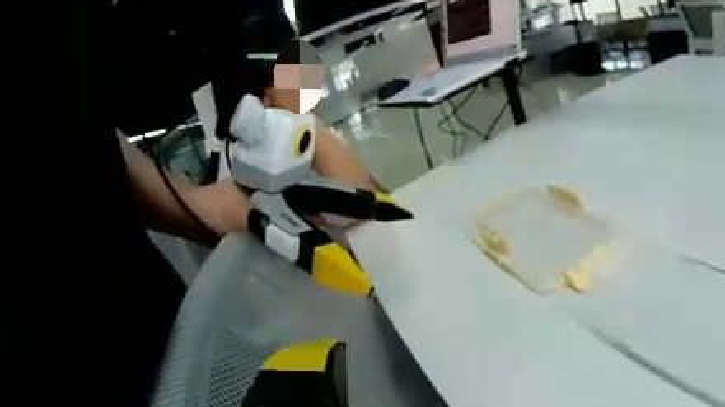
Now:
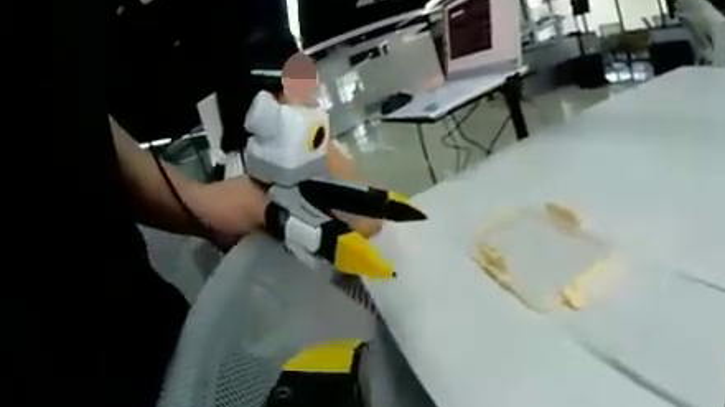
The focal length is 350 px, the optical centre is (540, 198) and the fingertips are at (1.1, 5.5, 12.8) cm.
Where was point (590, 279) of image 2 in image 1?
[593, 261]
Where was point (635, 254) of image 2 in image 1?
[637, 237]
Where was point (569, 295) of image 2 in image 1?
[572, 277]
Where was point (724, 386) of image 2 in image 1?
out of view
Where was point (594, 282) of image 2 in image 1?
[598, 264]
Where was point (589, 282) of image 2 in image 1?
[592, 264]
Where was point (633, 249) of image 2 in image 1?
[635, 232]
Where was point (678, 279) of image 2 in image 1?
[681, 262]
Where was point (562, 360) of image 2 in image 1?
[566, 343]
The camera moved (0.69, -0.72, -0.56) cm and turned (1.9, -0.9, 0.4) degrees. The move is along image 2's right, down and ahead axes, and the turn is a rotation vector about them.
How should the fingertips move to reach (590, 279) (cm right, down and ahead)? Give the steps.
In image 1: (593, 261)
Lens distortion: small
Without the rotation = (593, 261) rotated by (-1.9, 0.9, -0.4) degrees = (599, 273)
Shift in x = 599 - 590 = 9 px, too small to triangulate
Depth: about 31.1 cm
Right of the camera: about 4.6 cm
Down from the camera: about 7.4 cm
Offset = (right, down, depth) - fingertips = (4.6, 7.4, 31.1) - (1.1, 5.5, 12.8) = (3.5, 1.9, 18.3) cm
Between the fingers? no
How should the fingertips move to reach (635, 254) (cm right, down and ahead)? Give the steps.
In image 1: (637, 237)
Lens distortion: small
Without the rotation = (637, 237) rotated by (-1.9, 0.9, -0.4) degrees = (644, 248)
Shift in x = 644 - 635 = 9 px, too small to triangulate
Depth: about 33.7 cm
Right of the camera: about 9.5 cm
Down from the camera: about 5.6 cm
Offset = (right, down, depth) - fingertips = (9.5, 5.6, 33.7) - (1.1, 5.5, 12.8) = (8.4, 0.1, 20.9) cm
Between the fingers? no
